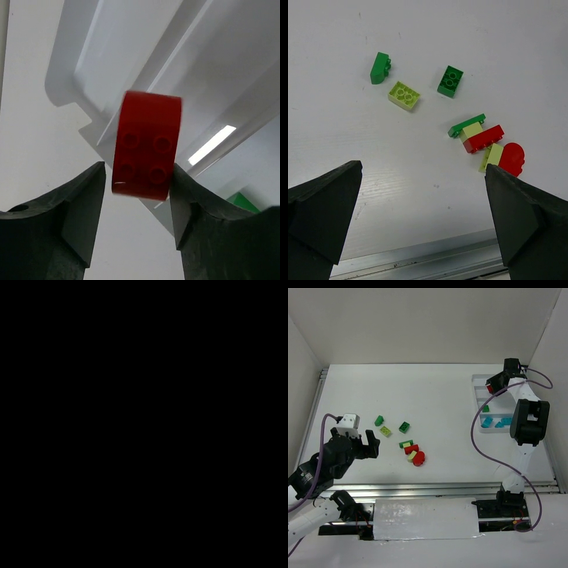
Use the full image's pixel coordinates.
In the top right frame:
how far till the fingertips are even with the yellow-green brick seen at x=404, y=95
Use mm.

about 228 millimetres

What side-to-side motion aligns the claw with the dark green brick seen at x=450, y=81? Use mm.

right 37 millimetres

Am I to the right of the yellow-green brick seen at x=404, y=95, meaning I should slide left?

yes

